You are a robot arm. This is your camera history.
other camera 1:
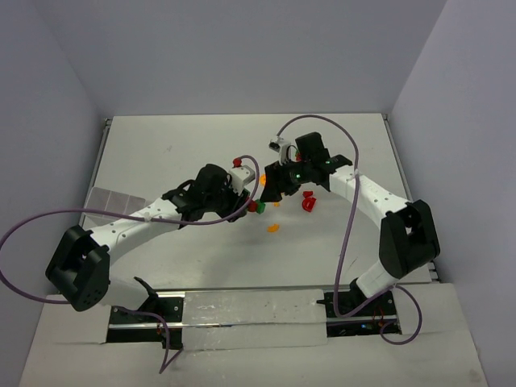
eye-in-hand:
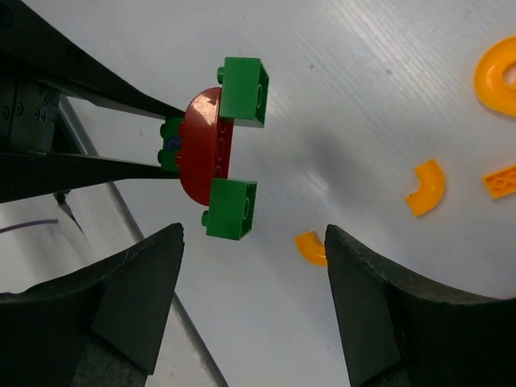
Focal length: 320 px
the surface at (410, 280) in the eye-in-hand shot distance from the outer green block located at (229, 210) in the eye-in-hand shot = 10.4 cm
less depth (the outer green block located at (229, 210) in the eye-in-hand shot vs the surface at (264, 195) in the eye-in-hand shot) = the outer green block located at (229, 210) in the eye-in-hand shot
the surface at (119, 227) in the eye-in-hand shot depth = 40.9 cm
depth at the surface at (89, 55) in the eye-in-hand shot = 14.4 cm
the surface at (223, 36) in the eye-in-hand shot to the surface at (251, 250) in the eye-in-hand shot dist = 21.2 cm
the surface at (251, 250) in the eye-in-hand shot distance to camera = 31.3 cm
